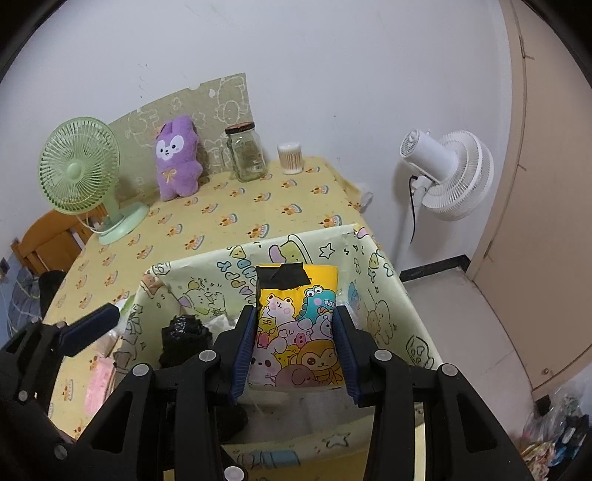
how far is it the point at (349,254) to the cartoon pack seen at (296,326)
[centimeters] 10
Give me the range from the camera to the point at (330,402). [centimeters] 16
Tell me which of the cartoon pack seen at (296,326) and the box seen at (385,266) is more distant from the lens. box
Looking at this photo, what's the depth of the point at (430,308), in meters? 0.98
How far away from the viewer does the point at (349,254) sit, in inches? 8
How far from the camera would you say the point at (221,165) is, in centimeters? 61
